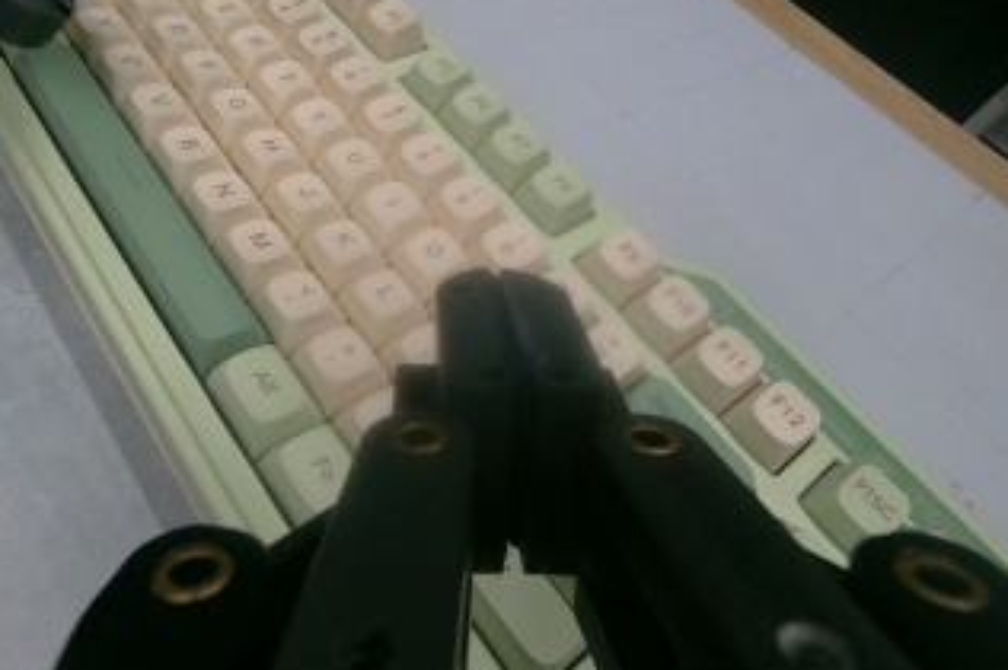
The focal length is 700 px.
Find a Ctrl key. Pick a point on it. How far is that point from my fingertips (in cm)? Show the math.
Where the fingertips would meet: pixel (493, 349), depth: about 11.2 cm
Ctrl key: pixel (856, 505), depth: about 16.0 cm
Forward = object depth - fingertip depth = 16.0 - 11.2 = 4.8 cm
Right of the fingertips: about 8.8 cm
Down from the fingertips: about 3.9 cm
Total distance = sqrt(forward^2 + right^2 + down^2) = sqrt(4.8^2 + 8.8^2 + 3.9^2) = 10.8 cm
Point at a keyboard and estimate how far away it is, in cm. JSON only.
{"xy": [272, 161], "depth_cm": 18.8}
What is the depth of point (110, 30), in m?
0.204
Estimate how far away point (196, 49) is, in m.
0.209
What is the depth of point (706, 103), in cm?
32.1
